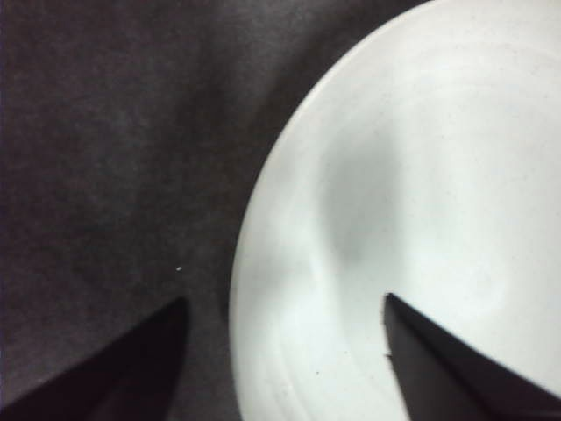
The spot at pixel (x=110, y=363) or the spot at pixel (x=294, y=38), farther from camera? The spot at pixel (x=294, y=38).
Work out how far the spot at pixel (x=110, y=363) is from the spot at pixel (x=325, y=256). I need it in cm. Approx. 7.4 cm.
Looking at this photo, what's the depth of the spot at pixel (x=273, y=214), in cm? Approx. 12.0 cm.
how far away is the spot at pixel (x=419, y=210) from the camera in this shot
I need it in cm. Approx. 14.7 cm.
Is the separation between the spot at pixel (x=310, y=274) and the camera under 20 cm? Yes.
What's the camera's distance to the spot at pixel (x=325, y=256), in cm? Approx. 13.6 cm.
